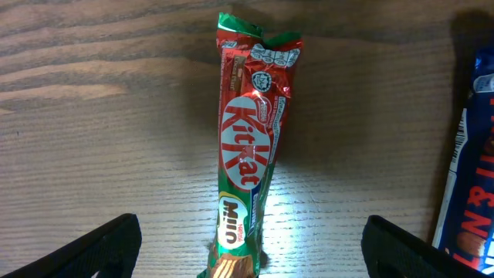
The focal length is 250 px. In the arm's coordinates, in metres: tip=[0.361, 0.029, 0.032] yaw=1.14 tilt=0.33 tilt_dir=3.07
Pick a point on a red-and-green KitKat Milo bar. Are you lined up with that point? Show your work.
Red-and-green KitKat Milo bar: pixel (251, 147)
Going straight down, the gripper lands at: (251, 209)
Error right in the picture ≈ -0.001 m
Error up in the picture ≈ 0.028 m
Picture right, in the arm's axes = (cos(yaw), sin(yaw)) = (cos(1.14), sin(1.14)) = (0.418, 0.909)
Picture up, in the arm's axes = (-sin(yaw), cos(yaw)) = (-0.909, 0.418)
Move = error right · picture right + error up · picture up = -0.001 · (0.418, 0.909) + 0.028 · (-0.909, 0.418) = (-0.026, 0.011) m
New position = tip + move = (0.361, 0.029) + (-0.026, 0.011) = (0.335, 0.040) m
Distance to move = √((-0.026)² + 0.011²) = 0.028 m
Lined up (within 0.02 m)? 0.028 ≥ 0.02, so no
